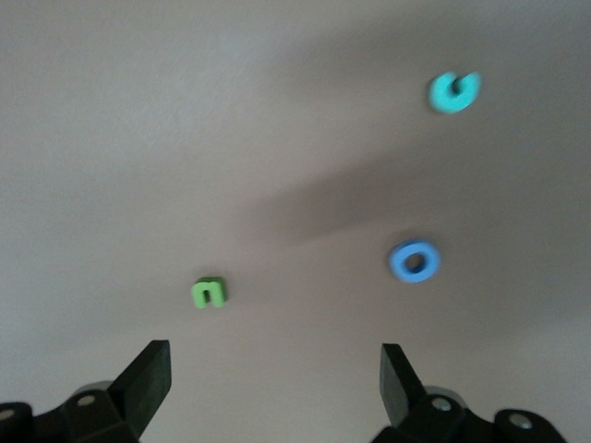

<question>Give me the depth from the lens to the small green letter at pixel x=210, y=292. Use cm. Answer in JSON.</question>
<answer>{"value_cm": 28.8}</answer>
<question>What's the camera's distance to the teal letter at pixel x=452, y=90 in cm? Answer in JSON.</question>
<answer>{"value_cm": 22.1}</answer>
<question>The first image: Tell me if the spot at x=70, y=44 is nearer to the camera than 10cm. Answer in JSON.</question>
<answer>{"value": false}</answer>
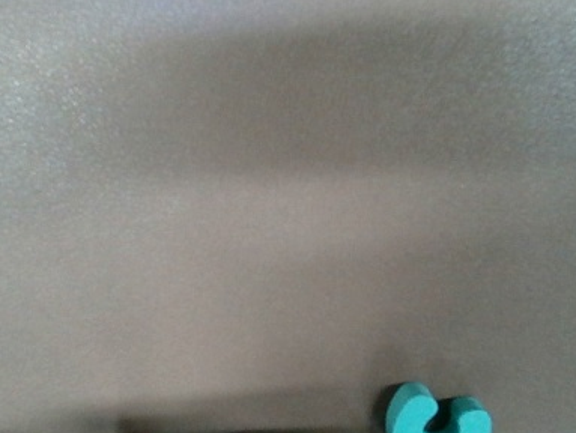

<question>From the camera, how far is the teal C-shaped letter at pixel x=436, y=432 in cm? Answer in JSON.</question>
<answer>{"value_cm": 14.8}</answer>
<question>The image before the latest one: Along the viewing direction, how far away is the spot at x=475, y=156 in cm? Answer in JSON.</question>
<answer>{"value_cm": 23.8}</answer>
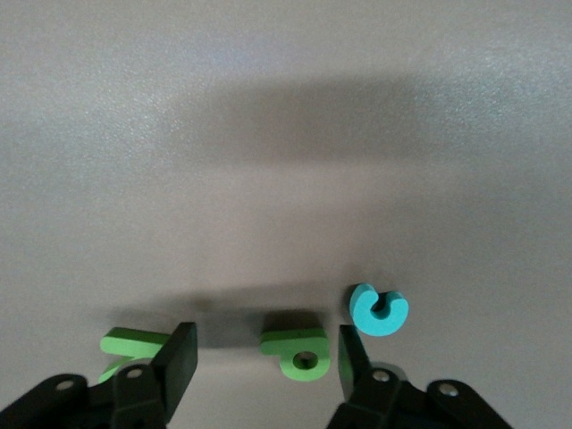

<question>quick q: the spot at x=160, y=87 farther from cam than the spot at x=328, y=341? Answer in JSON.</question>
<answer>{"value": false}</answer>
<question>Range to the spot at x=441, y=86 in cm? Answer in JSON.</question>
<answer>{"value_cm": 13.8}</answer>
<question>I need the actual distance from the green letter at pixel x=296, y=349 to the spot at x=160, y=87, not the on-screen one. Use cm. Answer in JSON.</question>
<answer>{"value_cm": 12.6}</answer>
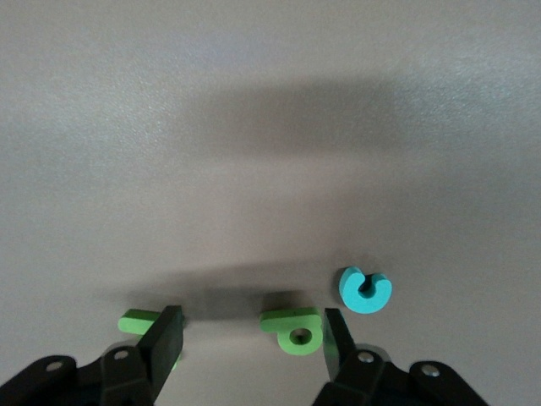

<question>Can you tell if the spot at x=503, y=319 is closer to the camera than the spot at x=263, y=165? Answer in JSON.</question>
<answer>{"value": false}</answer>
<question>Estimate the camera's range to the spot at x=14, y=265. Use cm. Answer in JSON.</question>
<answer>{"value_cm": 16.4}</answer>
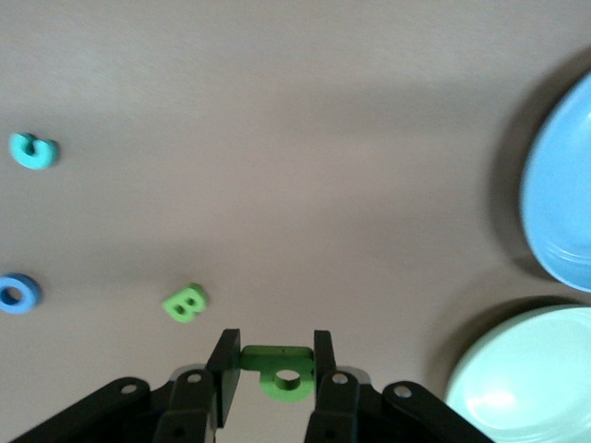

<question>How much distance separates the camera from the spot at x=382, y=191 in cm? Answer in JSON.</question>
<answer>{"value_cm": 27.4}</answer>
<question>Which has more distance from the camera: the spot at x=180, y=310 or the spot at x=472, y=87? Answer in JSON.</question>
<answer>{"value": "spot at x=180, y=310"}</answer>
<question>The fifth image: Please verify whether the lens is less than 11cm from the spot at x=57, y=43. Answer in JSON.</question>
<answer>{"value": false}</answer>
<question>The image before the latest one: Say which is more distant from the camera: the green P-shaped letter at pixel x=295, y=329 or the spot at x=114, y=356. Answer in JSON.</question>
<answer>{"value": "green P-shaped letter at pixel x=295, y=329"}</answer>
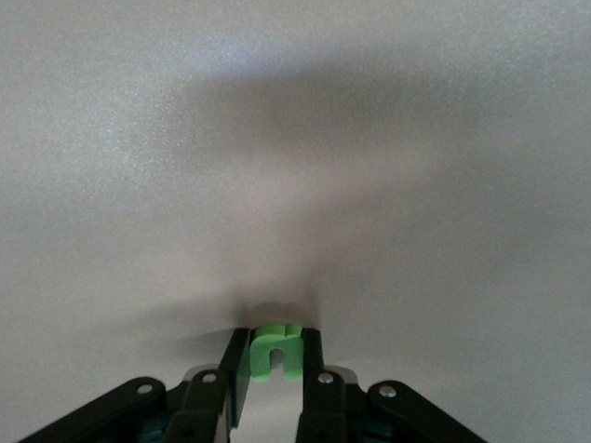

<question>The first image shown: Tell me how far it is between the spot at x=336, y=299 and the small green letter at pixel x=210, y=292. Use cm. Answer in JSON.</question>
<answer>{"value_cm": 10.2}</answer>
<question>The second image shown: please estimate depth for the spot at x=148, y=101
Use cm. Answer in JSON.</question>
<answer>{"value_cm": 13.2}</answer>
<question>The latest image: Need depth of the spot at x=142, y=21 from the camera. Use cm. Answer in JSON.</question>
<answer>{"value_cm": 12.2}</answer>
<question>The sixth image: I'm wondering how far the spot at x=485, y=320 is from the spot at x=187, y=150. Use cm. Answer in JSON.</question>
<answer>{"value_cm": 14.3}</answer>
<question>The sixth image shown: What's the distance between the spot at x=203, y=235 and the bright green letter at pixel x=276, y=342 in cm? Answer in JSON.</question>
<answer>{"value_cm": 5.3}</answer>
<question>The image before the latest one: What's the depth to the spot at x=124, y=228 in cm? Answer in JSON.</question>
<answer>{"value_cm": 27.0}</answer>
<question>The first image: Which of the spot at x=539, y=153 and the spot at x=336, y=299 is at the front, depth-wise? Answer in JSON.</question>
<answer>{"value": "spot at x=539, y=153"}</answer>
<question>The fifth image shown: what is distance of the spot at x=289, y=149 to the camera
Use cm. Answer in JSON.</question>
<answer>{"value_cm": 25.8}</answer>
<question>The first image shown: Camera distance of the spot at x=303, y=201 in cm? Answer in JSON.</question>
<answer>{"value_cm": 25.6}</answer>
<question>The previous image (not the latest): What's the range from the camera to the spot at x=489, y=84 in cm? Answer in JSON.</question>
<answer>{"value_cm": 25.1}</answer>
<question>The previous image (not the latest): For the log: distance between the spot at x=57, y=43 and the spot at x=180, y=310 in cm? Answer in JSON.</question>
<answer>{"value_cm": 20.6}</answer>
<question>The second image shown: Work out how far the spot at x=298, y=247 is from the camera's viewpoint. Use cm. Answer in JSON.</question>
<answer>{"value_cm": 13.9}</answer>
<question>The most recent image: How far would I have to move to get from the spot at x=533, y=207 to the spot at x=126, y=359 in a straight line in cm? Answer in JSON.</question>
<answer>{"value_cm": 18.3}</answer>
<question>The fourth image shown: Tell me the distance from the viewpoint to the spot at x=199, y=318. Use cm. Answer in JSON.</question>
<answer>{"value_cm": 17.5}</answer>
